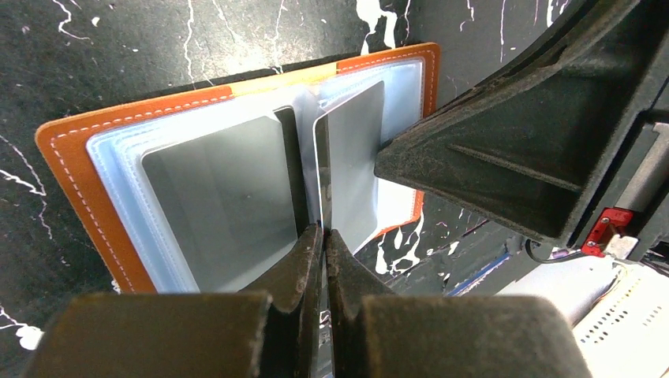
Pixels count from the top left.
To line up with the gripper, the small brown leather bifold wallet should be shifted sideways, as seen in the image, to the right.
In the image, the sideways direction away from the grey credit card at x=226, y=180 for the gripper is right.
